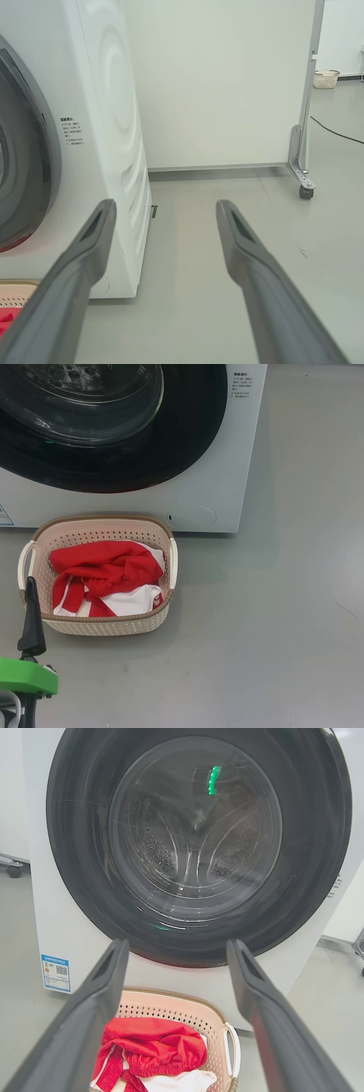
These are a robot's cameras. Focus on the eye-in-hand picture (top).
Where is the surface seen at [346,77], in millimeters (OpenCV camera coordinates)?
(1580, -1000, 2711)

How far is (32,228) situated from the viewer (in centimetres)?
42.0

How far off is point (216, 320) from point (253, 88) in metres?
0.744

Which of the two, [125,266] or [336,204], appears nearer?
[125,266]

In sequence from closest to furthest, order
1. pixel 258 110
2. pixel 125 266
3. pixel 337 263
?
1. pixel 125 266
2. pixel 337 263
3. pixel 258 110

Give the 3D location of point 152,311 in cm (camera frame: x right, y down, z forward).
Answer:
(-7.0, 30.5, 58.0)

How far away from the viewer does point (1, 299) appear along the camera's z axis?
1.628 ft

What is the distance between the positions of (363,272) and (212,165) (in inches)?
23.90

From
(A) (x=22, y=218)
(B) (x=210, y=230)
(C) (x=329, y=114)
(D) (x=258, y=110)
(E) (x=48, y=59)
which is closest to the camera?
(E) (x=48, y=59)

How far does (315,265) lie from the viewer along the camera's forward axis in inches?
27.37

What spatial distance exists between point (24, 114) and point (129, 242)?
33.6 cm

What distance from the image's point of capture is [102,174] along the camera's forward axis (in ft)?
1.402

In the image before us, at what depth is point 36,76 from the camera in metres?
0.351

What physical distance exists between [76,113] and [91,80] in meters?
0.055

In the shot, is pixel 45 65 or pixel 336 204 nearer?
pixel 45 65

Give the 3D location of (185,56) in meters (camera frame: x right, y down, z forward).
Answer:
(0.006, -0.406, 0.874)

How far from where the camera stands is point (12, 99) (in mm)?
327

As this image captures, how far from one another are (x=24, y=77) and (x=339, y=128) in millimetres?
1696

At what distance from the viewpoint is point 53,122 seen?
378 mm

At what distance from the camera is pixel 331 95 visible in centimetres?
228.0

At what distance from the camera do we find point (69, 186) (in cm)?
43.3

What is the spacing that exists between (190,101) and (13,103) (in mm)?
689

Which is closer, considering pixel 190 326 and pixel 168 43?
pixel 190 326
